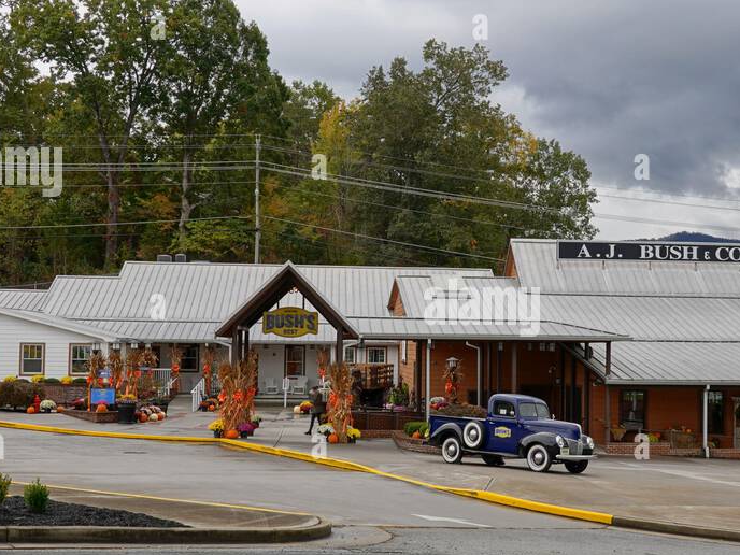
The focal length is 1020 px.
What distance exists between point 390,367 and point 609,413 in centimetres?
1421

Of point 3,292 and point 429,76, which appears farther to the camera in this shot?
point 429,76

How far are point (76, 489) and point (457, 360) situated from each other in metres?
24.1

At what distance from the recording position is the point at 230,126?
74174mm

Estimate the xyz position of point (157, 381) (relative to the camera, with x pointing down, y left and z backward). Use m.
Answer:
(5.13, 10.31, -51.16)

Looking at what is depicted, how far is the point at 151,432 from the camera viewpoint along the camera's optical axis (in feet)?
111

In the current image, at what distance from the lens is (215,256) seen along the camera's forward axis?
7248cm

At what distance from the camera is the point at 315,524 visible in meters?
16.1

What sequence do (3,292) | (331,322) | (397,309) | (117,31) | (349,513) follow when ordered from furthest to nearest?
(117,31), (3,292), (397,309), (331,322), (349,513)

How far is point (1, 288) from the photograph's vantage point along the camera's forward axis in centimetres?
5857

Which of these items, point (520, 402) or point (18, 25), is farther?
point (18, 25)

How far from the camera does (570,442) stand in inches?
1049

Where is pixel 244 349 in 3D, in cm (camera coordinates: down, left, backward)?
(260, 446, -3737)

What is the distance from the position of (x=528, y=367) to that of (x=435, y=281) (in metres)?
6.94

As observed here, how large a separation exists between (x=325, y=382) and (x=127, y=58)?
138 feet

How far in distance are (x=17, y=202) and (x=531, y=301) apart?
42.9 meters

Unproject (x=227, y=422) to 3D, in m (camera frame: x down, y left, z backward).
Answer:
(4.52, 4.40, -32.18)

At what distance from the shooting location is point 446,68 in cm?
7907

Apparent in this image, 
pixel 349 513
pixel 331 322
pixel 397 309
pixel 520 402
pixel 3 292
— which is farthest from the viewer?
pixel 3 292

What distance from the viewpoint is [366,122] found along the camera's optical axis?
7897cm

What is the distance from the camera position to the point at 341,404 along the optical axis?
33.2m

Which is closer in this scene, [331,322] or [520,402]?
[520,402]

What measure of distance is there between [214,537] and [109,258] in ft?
197
